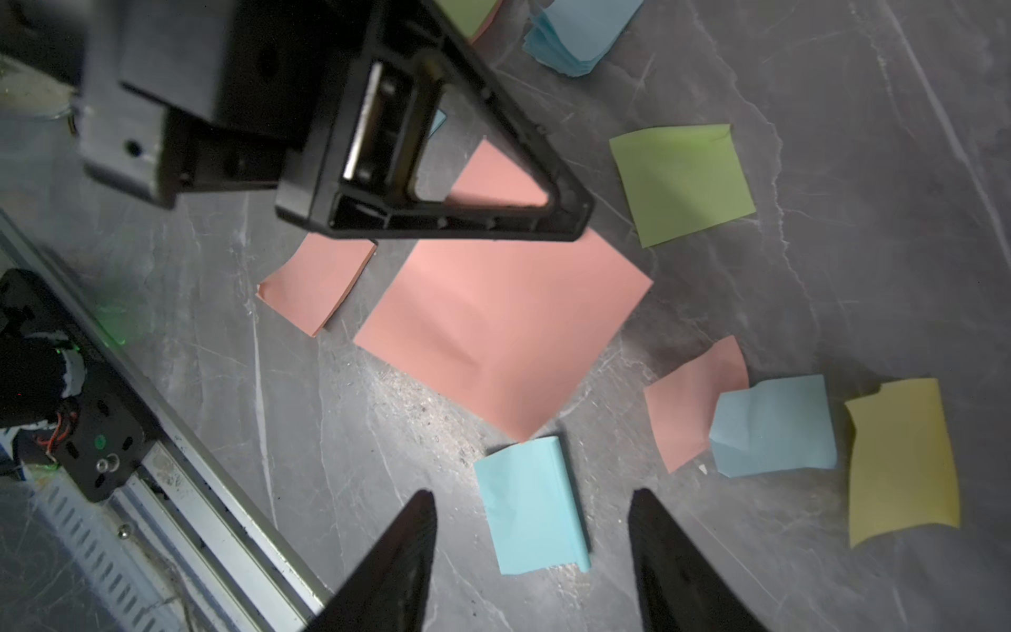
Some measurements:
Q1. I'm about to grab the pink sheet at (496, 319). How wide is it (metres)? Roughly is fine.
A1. 0.07 m

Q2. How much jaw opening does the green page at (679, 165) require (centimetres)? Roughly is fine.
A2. 7 cm

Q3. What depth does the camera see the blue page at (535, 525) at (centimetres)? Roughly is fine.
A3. 23 cm

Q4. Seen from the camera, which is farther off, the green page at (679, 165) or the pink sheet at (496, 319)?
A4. the green page

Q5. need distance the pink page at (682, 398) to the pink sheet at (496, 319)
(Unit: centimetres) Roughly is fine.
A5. 14 cm

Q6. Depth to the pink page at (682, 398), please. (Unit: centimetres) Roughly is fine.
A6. 21 cm

